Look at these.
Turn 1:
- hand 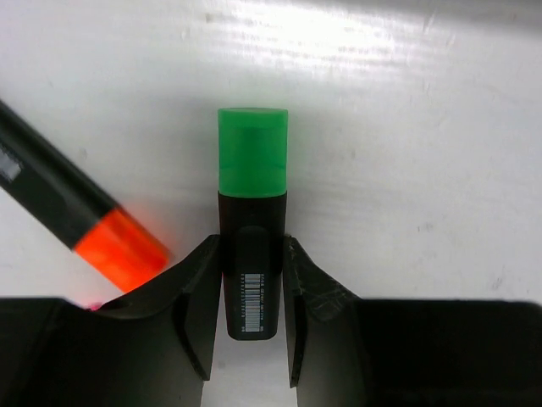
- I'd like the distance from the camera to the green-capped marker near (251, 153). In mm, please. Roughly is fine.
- approx. 118 millimeters
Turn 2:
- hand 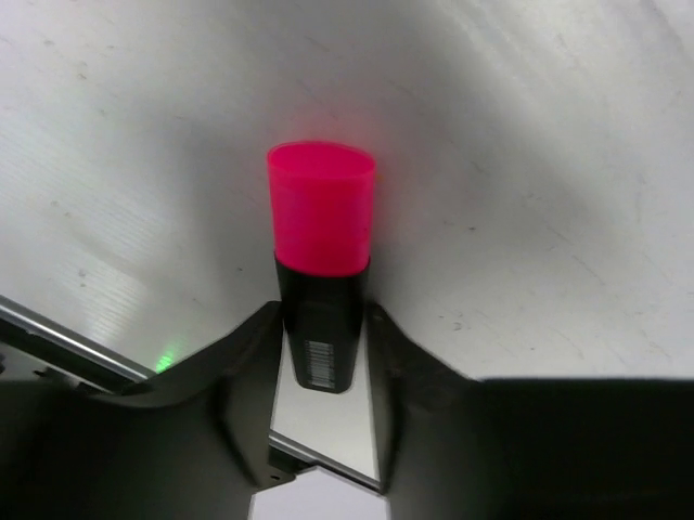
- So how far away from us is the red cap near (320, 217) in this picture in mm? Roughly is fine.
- approx. 104 millimeters
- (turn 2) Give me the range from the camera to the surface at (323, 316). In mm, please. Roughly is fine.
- approx. 133 millimeters
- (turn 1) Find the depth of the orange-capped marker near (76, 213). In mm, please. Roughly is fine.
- approx. 132 millimeters
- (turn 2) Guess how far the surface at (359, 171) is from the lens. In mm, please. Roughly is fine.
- approx. 100 millimeters
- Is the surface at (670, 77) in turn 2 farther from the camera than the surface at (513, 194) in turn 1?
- no
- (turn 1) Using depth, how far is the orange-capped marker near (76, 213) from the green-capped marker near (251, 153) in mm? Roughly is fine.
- approx. 75 millimeters
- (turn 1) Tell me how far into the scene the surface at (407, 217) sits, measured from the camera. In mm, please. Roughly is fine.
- approx. 146 millimeters
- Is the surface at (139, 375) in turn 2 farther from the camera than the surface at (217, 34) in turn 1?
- yes
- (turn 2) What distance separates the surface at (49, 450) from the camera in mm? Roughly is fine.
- approx. 37 millimeters
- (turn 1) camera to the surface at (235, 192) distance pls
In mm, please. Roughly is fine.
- approx. 125 millimeters
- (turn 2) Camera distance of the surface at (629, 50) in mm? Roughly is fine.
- approx. 82 millimeters
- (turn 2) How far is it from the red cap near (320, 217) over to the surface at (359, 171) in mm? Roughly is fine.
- approx. 15 millimeters
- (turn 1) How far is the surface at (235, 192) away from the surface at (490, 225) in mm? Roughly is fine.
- approx. 115 millimeters
